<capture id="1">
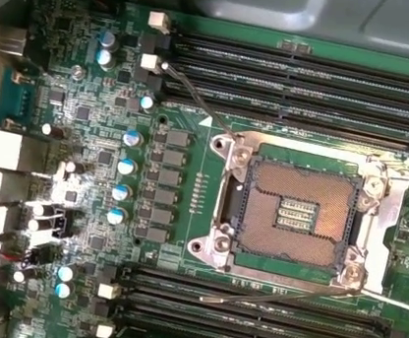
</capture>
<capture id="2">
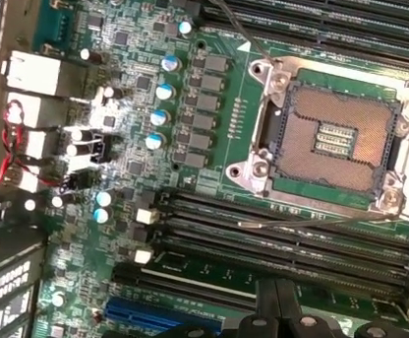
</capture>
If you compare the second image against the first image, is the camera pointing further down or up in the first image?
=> Up.
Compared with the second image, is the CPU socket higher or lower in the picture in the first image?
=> Lower.
